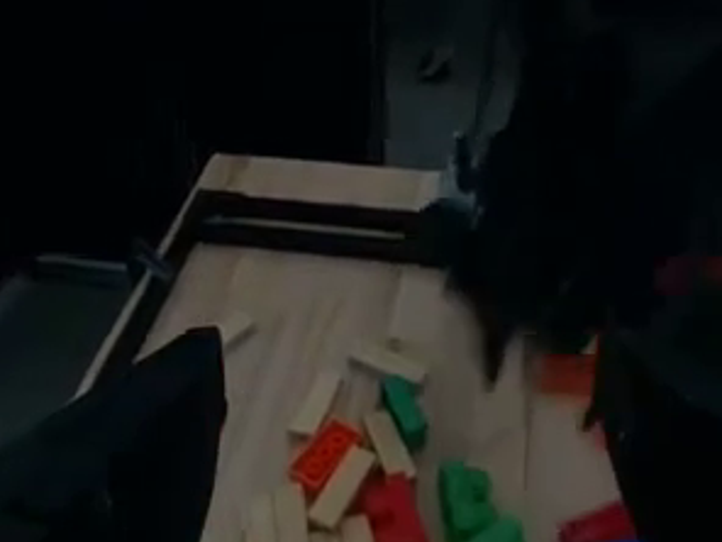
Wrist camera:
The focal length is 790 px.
Relative to the camera, is the spot at pixel <152, 325> farther off than the spot at pixel <35, 418>? Yes or no?
Answer: no
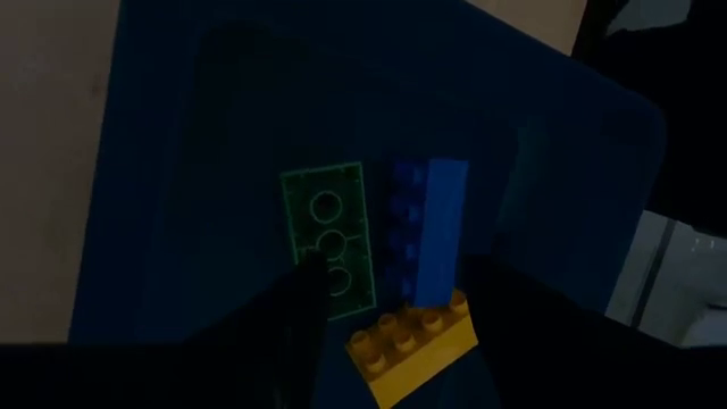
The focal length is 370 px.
Relative to the camera, is the spot at pixel <231, 109> farther off than the spot at pixel <334, 333>? Yes or no?
Answer: no
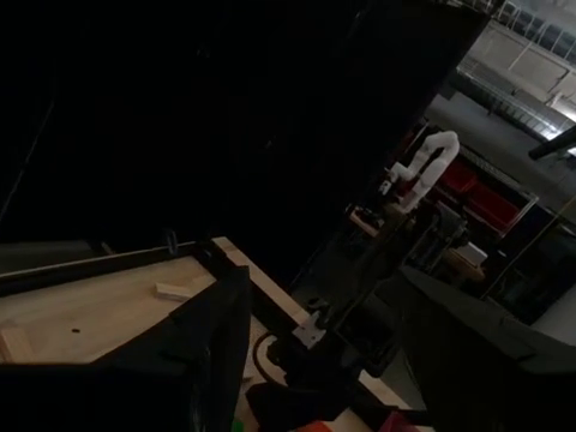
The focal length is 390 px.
Relative to the camera, is the spot at pixel <335, 265> farther off than the spot at pixel <172, 299>? Yes or no?
Answer: yes
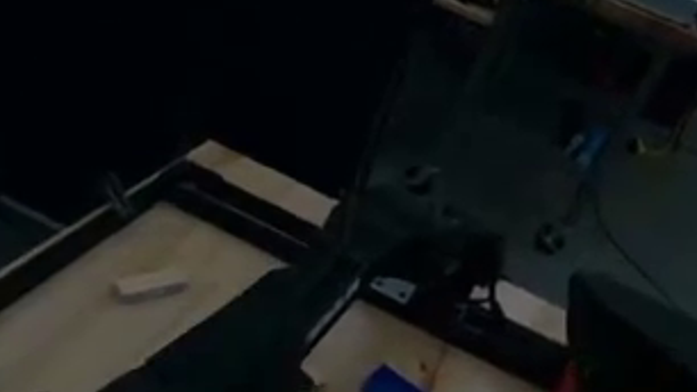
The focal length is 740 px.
Relative to the camera, is the spot at pixel <256, 381> farther off than the spot at pixel <156, 238>? Yes or no?
Answer: no
